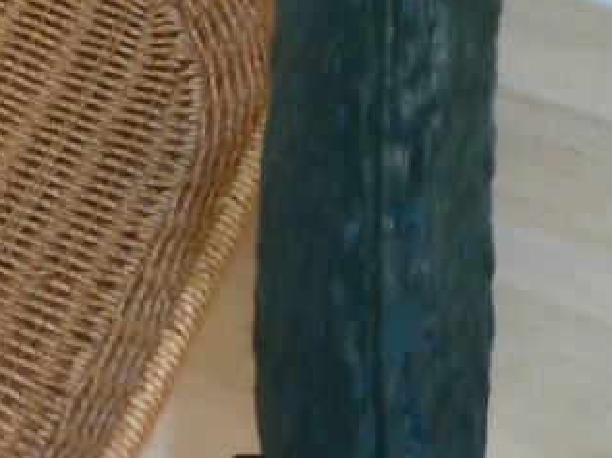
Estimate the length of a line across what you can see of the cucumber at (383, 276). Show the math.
True size ≈ 3.0 cm
Edge pixels: (260, 273), (492, 280)
Size in pixels = sqrt((492 - 260)^2 + (280 - 273)^2) = 232 px
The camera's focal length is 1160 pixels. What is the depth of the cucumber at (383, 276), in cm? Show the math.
Depth = focal length * true size / size in pixels = 1160 * 3.0 / 232 = 15.0 cm
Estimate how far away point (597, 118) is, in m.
0.426
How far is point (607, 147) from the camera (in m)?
0.421
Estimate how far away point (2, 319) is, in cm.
42.7
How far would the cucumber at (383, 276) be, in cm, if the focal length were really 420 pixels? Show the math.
Depth = focal length * true size / size in pixels = 420 * 3.0 / 232 = 5.4 cm
